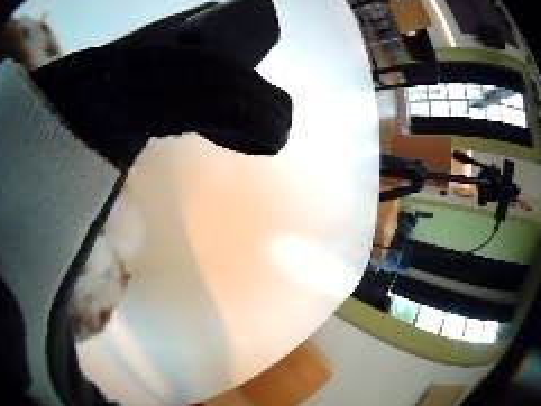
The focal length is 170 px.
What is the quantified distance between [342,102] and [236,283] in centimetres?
23.2

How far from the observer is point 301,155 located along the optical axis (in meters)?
0.151

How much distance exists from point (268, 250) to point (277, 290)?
2.17 inches

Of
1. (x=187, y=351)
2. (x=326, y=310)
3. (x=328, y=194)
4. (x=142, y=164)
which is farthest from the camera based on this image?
(x=326, y=310)

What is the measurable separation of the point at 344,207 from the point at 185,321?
0.721ft

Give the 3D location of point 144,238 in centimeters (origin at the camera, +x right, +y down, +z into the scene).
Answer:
(-7.3, 2.2, 8.1)

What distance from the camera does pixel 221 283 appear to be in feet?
0.400

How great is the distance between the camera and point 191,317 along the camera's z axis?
0.111 meters

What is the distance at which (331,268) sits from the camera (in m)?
0.232

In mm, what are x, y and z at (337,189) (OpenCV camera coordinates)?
(82, -16, 202)

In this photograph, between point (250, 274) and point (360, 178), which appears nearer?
point (250, 274)

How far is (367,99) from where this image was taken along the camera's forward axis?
0.231 meters

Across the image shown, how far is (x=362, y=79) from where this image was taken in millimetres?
220

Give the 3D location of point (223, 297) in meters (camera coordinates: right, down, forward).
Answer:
(-0.037, 0.079, 0.126)

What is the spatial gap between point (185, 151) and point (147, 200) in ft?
0.119

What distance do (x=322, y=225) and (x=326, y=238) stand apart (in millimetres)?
25

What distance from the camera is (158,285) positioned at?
0.091 metres

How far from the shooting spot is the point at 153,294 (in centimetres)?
8.9

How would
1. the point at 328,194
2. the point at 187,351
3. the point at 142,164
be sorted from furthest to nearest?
the point at 328,194 → the point at 187,351 → the point at 142,164

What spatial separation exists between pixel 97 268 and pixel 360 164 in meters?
0.306

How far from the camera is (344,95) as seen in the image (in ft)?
0.614

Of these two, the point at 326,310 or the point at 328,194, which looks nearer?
the point at 328,194

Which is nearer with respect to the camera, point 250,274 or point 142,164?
point 142,164
